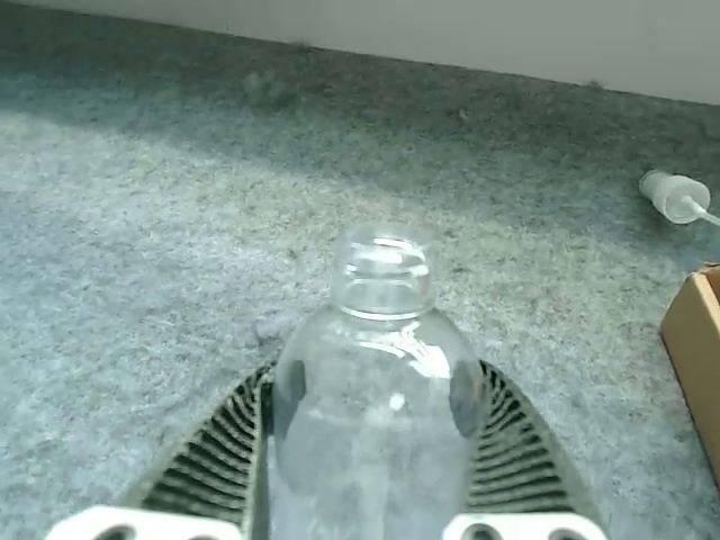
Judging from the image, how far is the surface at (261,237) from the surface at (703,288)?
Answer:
22.1 centimeters.
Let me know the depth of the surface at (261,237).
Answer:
29.6 centimeters.
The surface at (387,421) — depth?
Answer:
9.4 centimeters.
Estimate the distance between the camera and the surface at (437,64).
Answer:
41.3 centimeters.
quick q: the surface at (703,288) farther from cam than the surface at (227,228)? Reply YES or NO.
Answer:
NO.
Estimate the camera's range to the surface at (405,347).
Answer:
9.9 centimeters.
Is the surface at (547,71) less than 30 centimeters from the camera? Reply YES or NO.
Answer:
NO.
